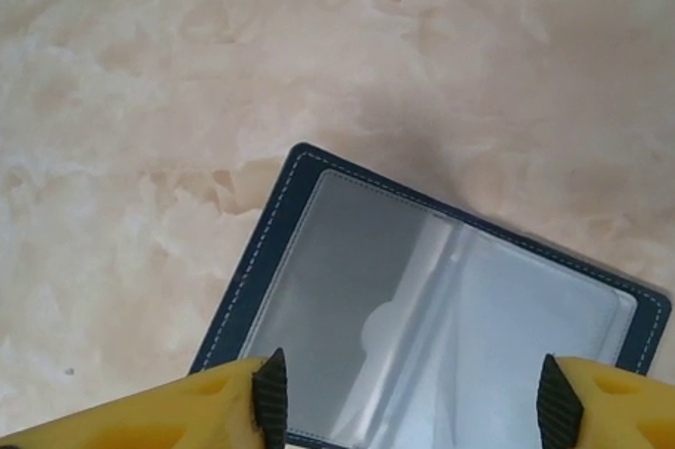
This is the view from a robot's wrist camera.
Operator: After going 8.2 centimeters forward, am I still short of the wallet?
Robot: Yes.
